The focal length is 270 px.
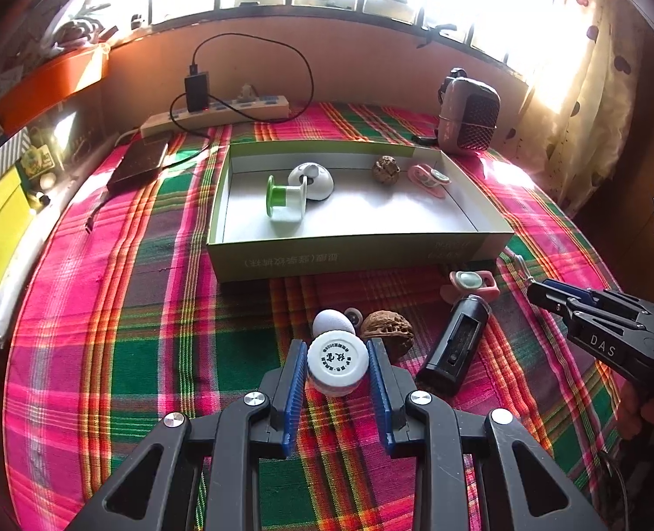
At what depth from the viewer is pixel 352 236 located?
0.526ft

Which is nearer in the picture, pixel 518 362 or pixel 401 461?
pixel 401 461

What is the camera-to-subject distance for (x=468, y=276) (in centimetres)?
16.7

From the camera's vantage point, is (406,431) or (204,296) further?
(204,296)

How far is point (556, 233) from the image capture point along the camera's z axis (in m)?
0.274

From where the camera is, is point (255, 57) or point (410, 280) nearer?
point (410, 280)

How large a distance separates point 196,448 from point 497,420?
90 millimetres

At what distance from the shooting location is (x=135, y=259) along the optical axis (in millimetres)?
178

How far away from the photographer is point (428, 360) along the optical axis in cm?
13.4

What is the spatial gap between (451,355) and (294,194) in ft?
0.514

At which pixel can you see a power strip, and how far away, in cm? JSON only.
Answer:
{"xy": [217, 114], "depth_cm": 35.6}

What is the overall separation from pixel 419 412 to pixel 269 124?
1.387ft

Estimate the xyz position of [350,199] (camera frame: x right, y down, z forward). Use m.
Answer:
(0.022, -0.062, 0.245)

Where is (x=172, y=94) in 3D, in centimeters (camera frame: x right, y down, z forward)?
(-30.9, -34.5, 39.3)

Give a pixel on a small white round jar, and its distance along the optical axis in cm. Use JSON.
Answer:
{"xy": [338, 360], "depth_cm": 10.8}

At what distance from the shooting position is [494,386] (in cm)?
13.7

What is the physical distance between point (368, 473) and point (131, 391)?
0.458 feet

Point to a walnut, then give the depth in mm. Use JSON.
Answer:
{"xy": [386, 170], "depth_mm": 251}

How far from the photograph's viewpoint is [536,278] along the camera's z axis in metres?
0.209

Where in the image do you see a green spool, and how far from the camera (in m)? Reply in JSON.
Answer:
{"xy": [280, 197], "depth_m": 0.202}

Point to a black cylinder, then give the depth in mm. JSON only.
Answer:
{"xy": [456, 348], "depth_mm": 134}

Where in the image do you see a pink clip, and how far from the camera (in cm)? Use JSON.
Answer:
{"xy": [469, 283], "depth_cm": 16.4}

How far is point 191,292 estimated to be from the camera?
0.164m
